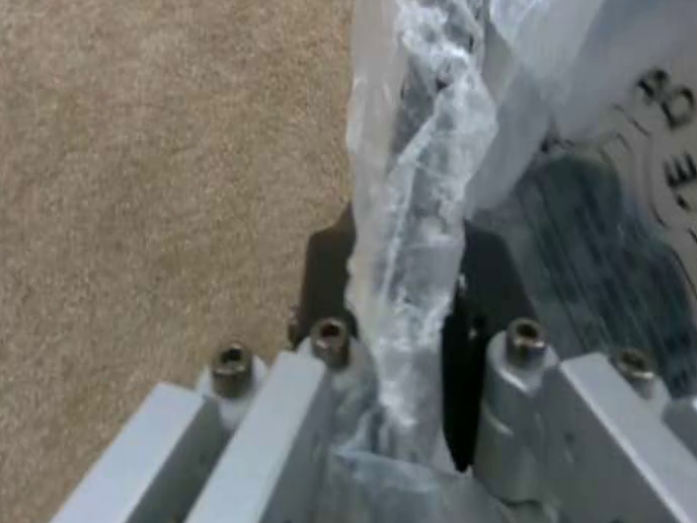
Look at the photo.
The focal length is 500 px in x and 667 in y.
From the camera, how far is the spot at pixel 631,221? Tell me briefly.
29.1 cm from the camera.
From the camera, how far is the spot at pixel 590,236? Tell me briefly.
30.6 cm from the camera.
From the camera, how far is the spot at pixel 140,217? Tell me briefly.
31.6 cm from the camera.
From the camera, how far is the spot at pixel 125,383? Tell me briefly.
30.5 cm from the camera.
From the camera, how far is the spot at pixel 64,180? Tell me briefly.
31.5 cm from the camera.
